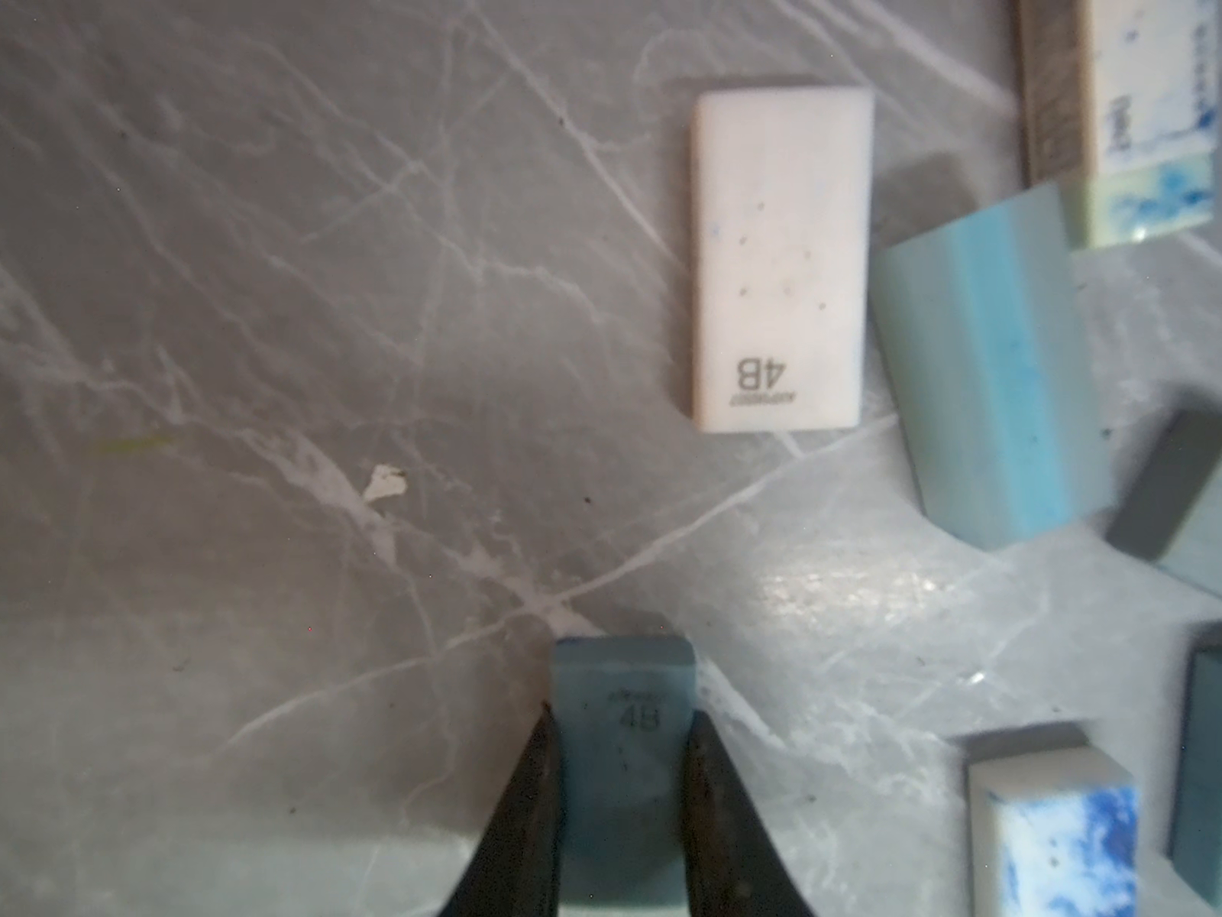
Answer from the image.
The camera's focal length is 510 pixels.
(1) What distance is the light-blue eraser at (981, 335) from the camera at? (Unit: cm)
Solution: The light-blue eraser at (981, 335) sits about 7.0 centimeters away.
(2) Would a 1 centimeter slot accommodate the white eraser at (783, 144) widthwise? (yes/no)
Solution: No.
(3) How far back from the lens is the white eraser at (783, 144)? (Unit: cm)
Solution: Somewhere near 7.0 centimeters.
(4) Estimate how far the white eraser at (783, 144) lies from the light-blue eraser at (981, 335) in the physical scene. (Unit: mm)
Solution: Best guess: 37 millimeters.
